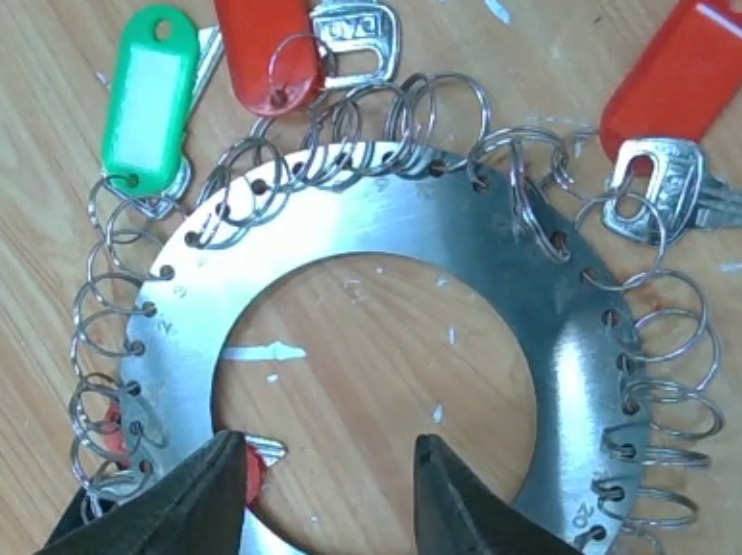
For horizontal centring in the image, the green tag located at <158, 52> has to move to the right.
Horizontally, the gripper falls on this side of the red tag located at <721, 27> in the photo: left
